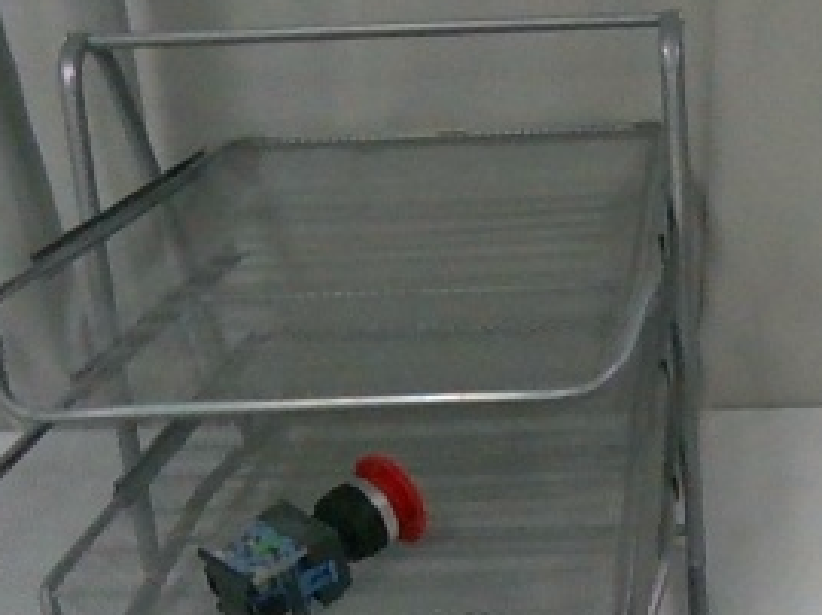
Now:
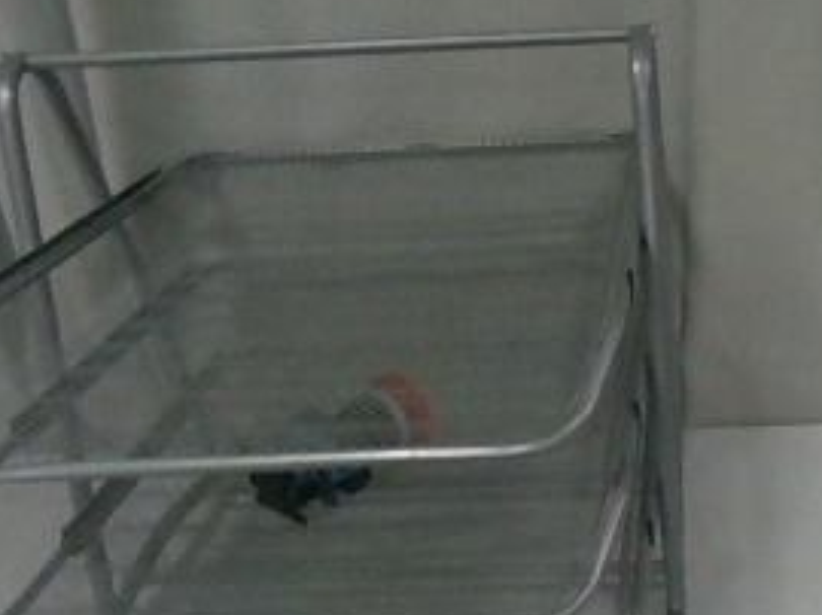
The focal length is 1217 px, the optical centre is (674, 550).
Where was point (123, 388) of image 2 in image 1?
[170, 353]
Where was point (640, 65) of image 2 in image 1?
[670, 48]
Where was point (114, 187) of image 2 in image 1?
[163, 164]
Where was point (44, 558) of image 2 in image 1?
[98, 509]
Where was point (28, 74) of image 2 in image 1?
[90, 53]
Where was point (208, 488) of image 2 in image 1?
[243, 459]
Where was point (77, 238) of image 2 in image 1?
[133, 209]
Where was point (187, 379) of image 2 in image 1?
[225, 352]
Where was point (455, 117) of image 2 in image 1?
[487, 103]
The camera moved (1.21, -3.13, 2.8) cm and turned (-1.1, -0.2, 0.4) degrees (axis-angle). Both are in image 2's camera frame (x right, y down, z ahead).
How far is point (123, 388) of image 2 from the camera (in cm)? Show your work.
Same point in image 1: (170, 353)
Lens distortion: small
Corrected for the turn = (170, 353) rotated by (1.1, 0.2, -0.4) degrees = (172, 333)
Shift in y = 333 - 388 = -55 px
Pixels from centre = 333 - 550 = -217 px
Depth = (focal length * move down - pixels from centre * move ahead) / shift = (1217 * (-3.13) - (-217) * 2.8) / (-55) = (-3809.21 - (-607.6)) / (-55) = -3201.61 / (-55) = 58.2 cm
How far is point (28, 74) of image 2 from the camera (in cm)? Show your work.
Same point in image 1: (90, 53)
Lens distortion: small
Corrected for the turn = (90, 53) rotated by (1.1, 0.2, -0.4) degrees = (87, 31)
Shift in x = 87 - 28 = 59 px
Pixels from centre = 87 - 674 = -587 px
Depth = (focal length * move right - pixels from centre * move ahead) / shift = (1217 * 1.21 - (-587) * 2.8) / 59 = (1472.57 - (-1643.6)) / 59 = 3116.17 / 59 = 52.8 cm
